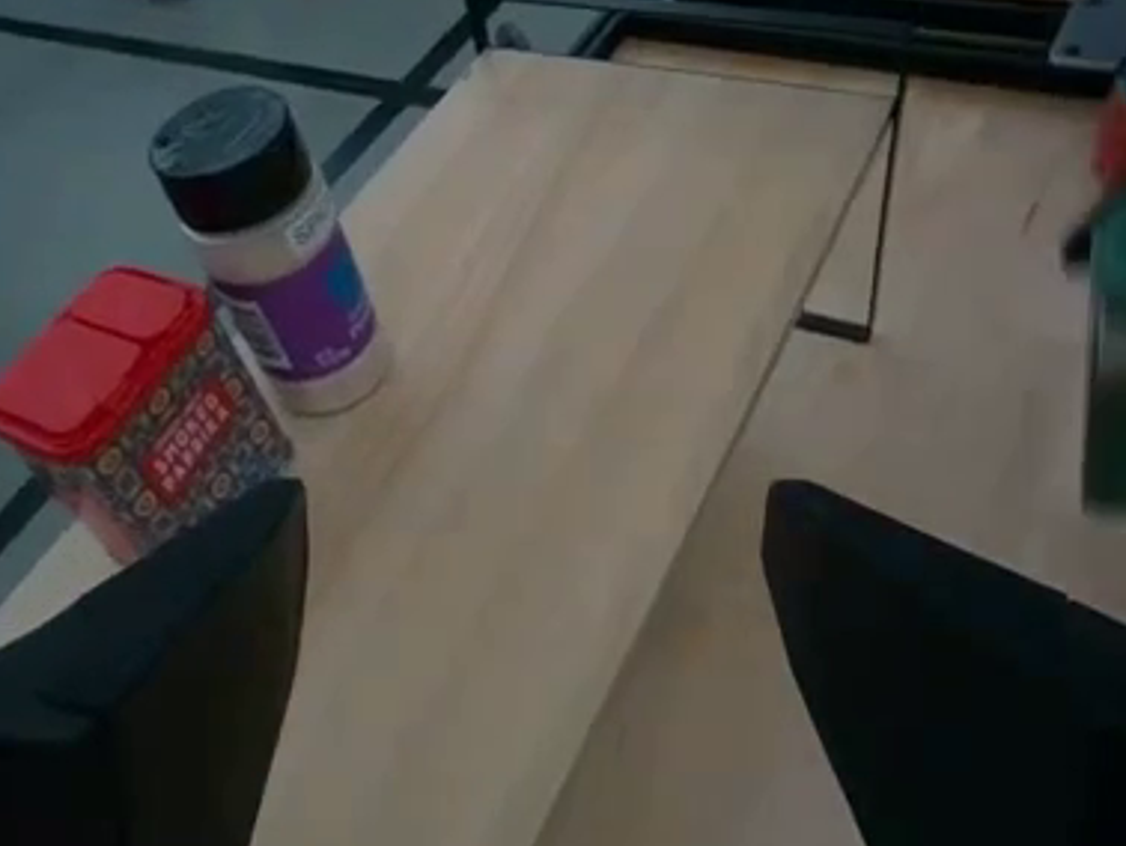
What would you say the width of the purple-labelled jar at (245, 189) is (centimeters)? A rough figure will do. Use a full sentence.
To grasp the purple-labelled jar at (245, 189), the gripper must open about 4 centimeters.

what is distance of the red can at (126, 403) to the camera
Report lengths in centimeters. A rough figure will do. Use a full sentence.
The depth of the red can at (126, 403) is 27 centimeters.

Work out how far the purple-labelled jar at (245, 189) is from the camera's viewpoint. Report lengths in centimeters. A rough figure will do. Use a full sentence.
The purple-labelled jar at (245, 189) has a depth from the camera of 28 centimeters.

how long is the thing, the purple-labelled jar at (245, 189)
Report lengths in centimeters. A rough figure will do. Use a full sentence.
The overall length of the purple-labelled jar at (245, 189) works out to 11 centimeters.

